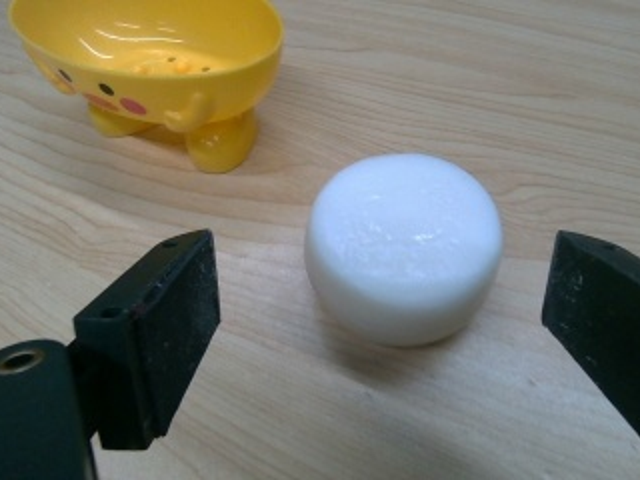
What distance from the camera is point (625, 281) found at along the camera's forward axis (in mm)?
73

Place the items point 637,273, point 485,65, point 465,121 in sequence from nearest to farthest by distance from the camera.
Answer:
point 637,273 < point 465,121 < point 485,65

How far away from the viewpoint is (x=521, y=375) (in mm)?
143

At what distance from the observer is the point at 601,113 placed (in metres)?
0.209

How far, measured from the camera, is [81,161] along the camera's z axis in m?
0.214

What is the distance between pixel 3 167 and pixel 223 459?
7.02 inches

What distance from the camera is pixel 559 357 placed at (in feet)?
0.475

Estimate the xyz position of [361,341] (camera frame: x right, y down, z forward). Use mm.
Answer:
(15, 36, 154)

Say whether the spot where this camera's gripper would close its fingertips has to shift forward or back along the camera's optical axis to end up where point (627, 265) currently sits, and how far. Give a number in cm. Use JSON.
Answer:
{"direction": "back", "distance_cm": 3.5}

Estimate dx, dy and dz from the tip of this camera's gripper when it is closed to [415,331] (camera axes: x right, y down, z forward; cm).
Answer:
(1.4, 1.9, 2.0)

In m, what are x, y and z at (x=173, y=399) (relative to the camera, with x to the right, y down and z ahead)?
(-0.026, 0.028, 0.077)

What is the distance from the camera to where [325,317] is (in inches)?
6.29

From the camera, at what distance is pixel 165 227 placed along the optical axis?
18.8cm

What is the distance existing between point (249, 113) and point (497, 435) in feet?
0.541

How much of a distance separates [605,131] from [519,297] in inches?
4.24

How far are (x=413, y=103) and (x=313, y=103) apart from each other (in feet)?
0.170

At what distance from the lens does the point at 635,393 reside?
7.1 cm

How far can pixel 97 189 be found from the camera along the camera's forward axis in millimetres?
203

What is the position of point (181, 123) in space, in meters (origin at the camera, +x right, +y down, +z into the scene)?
(-0.054, -0.045, 0.171)

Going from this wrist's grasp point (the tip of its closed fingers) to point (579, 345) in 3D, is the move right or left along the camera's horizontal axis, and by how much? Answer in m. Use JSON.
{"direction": "right", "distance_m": 0.037}

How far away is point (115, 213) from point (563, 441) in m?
0.192

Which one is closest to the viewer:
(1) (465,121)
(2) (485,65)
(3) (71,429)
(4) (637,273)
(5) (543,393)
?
(3) (71,429)

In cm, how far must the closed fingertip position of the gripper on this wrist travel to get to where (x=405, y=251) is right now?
2.3

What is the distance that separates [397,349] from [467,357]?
0.080 ft

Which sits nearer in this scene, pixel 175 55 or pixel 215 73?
pixel 215 73

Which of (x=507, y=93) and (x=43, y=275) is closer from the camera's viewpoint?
(x=43, y=275)

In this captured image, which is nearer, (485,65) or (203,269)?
(203,269)
